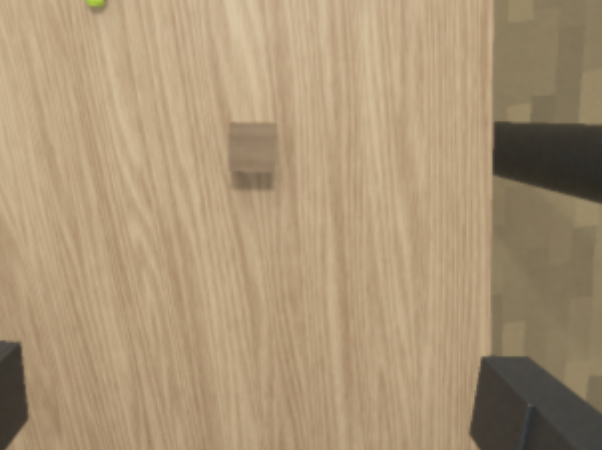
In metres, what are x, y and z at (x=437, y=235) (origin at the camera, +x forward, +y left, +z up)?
(0.439, -0.107, -0.010)

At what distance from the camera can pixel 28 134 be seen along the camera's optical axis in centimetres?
39.9

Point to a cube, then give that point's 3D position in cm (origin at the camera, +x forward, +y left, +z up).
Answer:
(252, 146), at (37.9, 3.8, 5.6)

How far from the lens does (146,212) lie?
16.45 inches

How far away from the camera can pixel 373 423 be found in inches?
18.54

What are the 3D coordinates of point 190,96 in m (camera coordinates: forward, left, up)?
(0.403, 0.088, 0.099)

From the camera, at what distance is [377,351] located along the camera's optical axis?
45.6 centimetres

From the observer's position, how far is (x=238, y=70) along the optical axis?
402 millimetres

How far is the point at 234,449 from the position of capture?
46.8 centimetres

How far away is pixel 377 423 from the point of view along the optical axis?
0.471 meters

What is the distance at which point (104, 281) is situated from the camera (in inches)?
16.82
